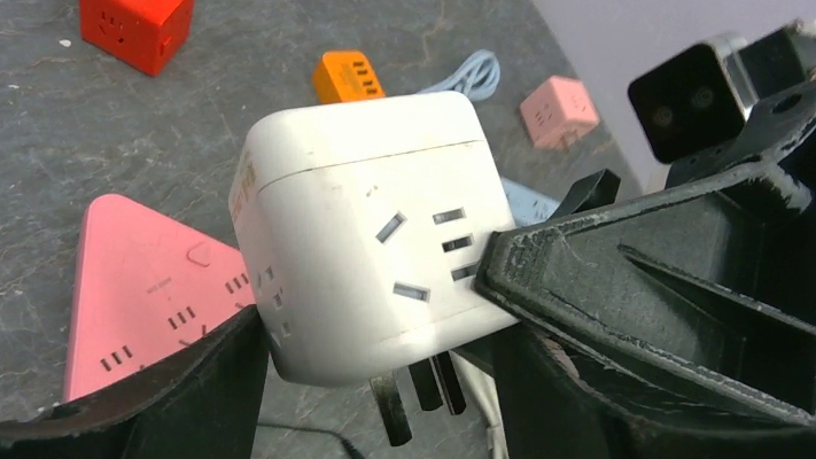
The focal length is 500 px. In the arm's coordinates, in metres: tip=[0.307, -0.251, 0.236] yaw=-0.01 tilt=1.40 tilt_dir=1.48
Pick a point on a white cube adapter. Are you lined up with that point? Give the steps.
White cube adapter: pixel (368, 205)
Going straight down, the gripper lands at: (378, 316)
Error right in the picture ≈ -0.027 m
Error up in the picture ≈ 0.003 m
Picture right, in the arm's axes = (cos(yaw), sin(yaw)) = (cos(-0.01), sin(-0.01)) = (1.000, -0.010)
Picture up, in the arm's axes = (-sin(yaw), cos(yaw)) = (0.010, 1.000)
Move = error right × picture right + error up × picture up = -0.027 × (1.000, -0.010) + 0.003 × (0.010, 1.000) = (-0.027, 0.003) m
New position = tip + move = (0.307, -0.251) + (-0.027, 0.003) = (0.280, -0.248) m
Length of the move = √((-0.027)² + 0.003²) = 0.027 m
Lined up (within 0.02 m)? 0.027 ≥ 0.02, so no
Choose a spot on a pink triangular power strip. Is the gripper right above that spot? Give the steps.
Pink triangular power strip: pixel (163, 281)
Going straight down, the gripper lands at: (378, 316)
Error right in the picture ≈ -0.058 m
Error up in the picture ≈ 0.075 m
Picture right, in the arm's axes = (cos(yaw), sin(yaw)) = (cos(-0.01), sin(-0.01)) = (1.000, -0.010)
Picture up, in the arm's axes = (-sin(yaw), cos(yaw)) = (0.010, 1.000)
Move = error right × picture right + error up × picture up = -0.058 × (1.000, -0.010) + 0.075 × (0.010, 1.000) = (-0.057, 0.076) m
New position = tip + move = (0.307, -0.251) + (-0.057, 0.076) = (0.250, -0.175) m
Length of the move = √((-0.057)² + 0.076²) = 0.095 m
Lined up (within 0.02 m)? 0.095 ≥ 0.02, so no
